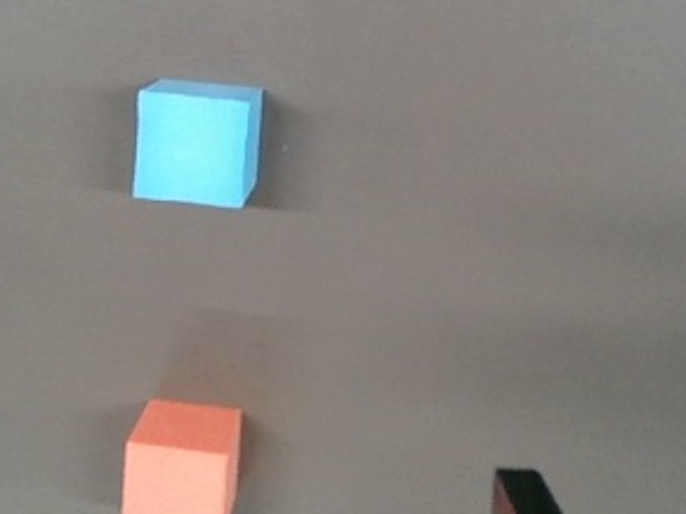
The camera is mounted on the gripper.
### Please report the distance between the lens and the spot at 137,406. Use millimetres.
About 605 mm from the camera.

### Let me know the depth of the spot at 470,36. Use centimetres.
52.5 cm from the camera.

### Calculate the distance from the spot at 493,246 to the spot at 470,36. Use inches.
Approximately 5.1 in.

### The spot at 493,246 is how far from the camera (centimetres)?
The camera is 56.5 cm from the spot at 493,246.

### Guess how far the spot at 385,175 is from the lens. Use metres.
0.553 m from the camera.

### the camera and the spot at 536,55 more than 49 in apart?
No

